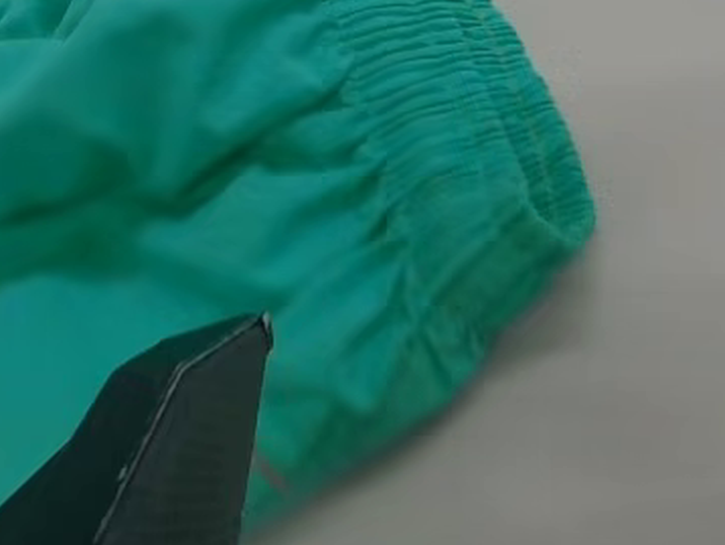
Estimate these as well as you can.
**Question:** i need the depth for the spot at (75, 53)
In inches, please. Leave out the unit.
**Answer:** 6.2

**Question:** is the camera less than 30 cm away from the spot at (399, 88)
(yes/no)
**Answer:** yes

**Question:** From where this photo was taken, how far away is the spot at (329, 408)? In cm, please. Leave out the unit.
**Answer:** 15.2

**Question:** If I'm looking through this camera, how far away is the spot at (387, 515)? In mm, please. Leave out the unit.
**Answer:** 151

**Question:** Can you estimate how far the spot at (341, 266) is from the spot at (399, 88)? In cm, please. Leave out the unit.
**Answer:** 3.5

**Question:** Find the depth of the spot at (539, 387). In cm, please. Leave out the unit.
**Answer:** 14.8

